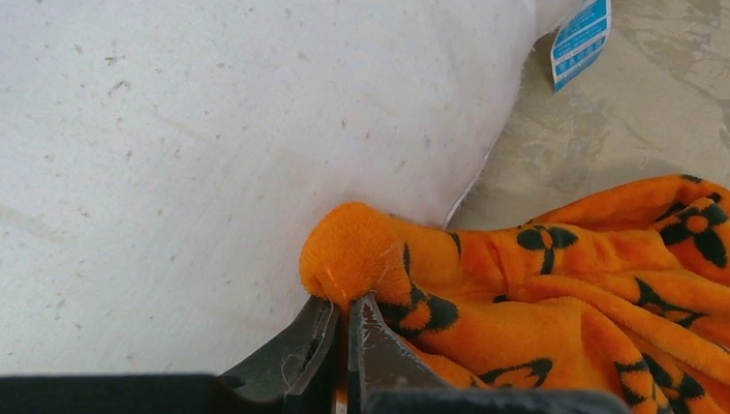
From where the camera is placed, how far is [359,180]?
0.529 feet

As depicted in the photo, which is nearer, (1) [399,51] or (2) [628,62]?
(1) [399,51]

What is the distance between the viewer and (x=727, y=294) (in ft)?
0.84

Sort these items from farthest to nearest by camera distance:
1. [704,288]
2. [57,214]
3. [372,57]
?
[704,288]
[372,57]
[57,214]

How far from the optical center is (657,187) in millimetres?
293

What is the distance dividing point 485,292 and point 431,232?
0.217 ft

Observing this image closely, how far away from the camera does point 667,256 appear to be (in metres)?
0.28

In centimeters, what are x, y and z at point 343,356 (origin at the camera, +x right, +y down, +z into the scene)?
(-0.5, 3.6, 10.6)

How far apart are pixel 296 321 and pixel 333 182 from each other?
0.201 ft

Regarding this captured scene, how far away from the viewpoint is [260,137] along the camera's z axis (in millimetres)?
146

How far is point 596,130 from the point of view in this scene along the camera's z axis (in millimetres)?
330

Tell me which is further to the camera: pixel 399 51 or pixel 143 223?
pixel 399 51

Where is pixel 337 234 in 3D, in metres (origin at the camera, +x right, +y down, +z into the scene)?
(-0.008, 0.008, 0.134)

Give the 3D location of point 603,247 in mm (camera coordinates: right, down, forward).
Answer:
(149, 26, 274)

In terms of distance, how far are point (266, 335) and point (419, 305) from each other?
55 millimetres

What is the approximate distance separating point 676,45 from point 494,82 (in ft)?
0.79

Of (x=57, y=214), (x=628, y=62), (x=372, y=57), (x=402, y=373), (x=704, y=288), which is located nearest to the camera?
(x=402, y=373)

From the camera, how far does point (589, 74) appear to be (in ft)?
1.10

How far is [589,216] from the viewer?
0.951 feet

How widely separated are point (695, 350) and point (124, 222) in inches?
11.81

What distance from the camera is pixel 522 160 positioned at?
1.068 feet

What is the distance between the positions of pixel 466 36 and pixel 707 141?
26.7 centimetres

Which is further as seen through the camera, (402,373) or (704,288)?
(704,288)
